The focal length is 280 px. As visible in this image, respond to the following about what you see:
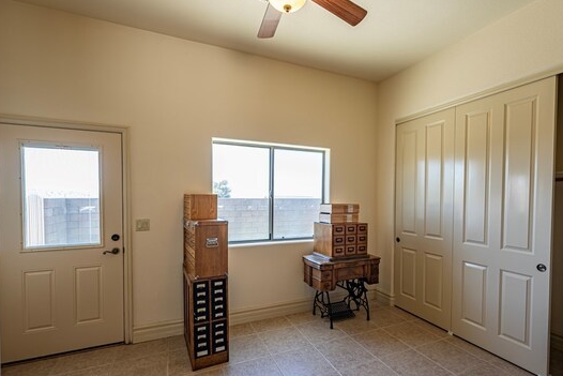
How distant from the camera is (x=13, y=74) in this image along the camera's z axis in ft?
8.02

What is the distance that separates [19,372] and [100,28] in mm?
2963

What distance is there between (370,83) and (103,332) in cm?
420

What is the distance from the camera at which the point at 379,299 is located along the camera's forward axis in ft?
12.0

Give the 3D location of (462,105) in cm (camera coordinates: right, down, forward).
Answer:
(183, -82, 275)

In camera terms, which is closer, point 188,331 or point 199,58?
point 188,331

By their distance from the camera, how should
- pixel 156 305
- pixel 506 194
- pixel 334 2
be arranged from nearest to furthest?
pixel 334 2 → pixel 506 194 → pixel 156 305

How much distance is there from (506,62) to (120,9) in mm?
3337

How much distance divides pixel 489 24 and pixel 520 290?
7.75 feet

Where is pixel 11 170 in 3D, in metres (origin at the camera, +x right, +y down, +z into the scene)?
(-2.19, -0.13, 2.40)

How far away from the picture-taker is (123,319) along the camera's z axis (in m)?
2.68

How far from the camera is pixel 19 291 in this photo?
240 cm

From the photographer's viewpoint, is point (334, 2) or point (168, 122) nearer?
point (334, 2)

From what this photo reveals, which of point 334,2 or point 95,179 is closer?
point 334,2

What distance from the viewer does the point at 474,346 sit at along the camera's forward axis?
2476mm

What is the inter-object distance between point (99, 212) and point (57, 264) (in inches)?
21.3

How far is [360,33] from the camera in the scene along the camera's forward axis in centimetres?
274

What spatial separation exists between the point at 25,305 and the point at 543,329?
4.23 m

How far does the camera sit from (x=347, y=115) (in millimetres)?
3679

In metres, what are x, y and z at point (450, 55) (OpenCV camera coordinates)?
(1.76, -1.37, 2.88)

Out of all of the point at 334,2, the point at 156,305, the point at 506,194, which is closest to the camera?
the point at 334,2

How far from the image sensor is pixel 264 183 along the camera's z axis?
337 cm

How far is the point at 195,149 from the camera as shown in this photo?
116 inches
